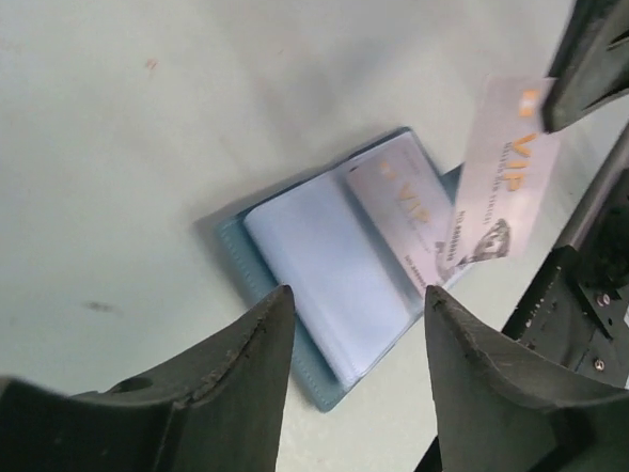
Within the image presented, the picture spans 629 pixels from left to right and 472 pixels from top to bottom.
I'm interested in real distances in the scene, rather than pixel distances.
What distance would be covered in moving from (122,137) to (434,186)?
174mm

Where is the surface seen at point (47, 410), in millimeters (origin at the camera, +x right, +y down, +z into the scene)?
(-22, 15, 41)

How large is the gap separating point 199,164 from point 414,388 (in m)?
0.17

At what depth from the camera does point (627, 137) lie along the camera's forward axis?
481mm

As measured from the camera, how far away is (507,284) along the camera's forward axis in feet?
1.04

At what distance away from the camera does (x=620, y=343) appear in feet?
1.20

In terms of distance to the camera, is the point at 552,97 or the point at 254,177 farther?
the point at 254,177

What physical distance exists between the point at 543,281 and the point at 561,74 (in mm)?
208

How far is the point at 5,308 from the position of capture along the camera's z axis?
17.8 cm

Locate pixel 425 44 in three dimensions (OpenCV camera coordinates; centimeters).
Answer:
(8.4, -14.3, 33.7)

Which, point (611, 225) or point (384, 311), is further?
point (611, 225)

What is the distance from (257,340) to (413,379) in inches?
7.21

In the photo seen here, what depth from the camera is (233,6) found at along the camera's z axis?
26.0 cm

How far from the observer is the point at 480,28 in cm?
37.9

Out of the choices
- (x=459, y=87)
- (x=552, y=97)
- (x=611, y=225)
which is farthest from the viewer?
(x=611, y=225)

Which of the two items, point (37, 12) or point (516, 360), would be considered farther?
point (37, 12)

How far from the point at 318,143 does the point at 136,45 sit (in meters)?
0.10

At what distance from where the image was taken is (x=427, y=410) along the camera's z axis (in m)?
0.26

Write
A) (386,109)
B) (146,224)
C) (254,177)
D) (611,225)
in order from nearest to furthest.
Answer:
(146,224) → (254,177) → (386,109) → (611,225)

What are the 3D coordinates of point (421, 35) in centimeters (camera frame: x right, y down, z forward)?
(8.0, -14.9, 33.7)

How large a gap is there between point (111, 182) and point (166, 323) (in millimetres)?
65

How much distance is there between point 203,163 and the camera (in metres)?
0.23

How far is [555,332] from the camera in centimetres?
32.9
